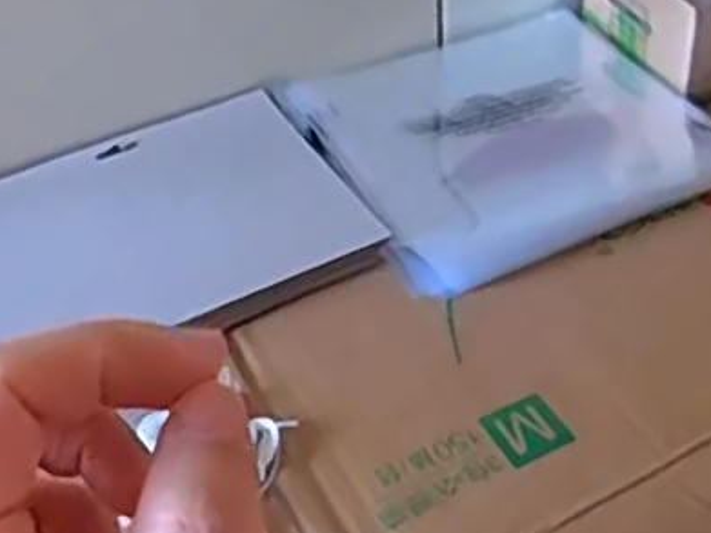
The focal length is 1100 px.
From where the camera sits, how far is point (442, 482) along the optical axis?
49.5 cm

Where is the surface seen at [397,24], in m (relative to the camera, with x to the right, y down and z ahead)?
(0.029, -0.166, 0.748)

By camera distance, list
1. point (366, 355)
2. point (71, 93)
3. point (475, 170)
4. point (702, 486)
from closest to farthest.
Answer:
point (702, 486) < point (366, 355) < point (475, 170) < point (71, 93)

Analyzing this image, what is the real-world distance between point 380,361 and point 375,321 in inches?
1.07

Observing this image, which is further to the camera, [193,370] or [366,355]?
[366,355]

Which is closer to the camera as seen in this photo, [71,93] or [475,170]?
[475,170]

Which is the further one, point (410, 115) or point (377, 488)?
point (410, 115)

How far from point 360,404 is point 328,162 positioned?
0.17 metres

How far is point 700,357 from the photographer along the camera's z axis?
1.782 ft

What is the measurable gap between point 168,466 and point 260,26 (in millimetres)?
596

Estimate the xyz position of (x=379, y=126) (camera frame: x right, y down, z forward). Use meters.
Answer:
(0.015, -0.086, 0.675)

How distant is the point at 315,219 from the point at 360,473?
0.17 metres

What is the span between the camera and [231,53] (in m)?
0.74

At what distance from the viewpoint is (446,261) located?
59.5cm

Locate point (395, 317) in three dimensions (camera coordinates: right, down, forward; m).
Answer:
(0.021, 0.026, 0.572)

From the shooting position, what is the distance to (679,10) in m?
0.66

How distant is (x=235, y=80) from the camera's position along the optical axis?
753 mm

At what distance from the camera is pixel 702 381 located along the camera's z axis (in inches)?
20.94

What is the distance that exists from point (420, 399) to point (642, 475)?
0.11 m

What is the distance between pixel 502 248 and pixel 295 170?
133 mm

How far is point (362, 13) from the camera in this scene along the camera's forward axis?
74.2cm

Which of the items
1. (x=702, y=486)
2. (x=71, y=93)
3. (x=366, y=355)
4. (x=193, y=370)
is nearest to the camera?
(x=193, y=370)

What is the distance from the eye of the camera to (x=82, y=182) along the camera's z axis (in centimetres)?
66.0
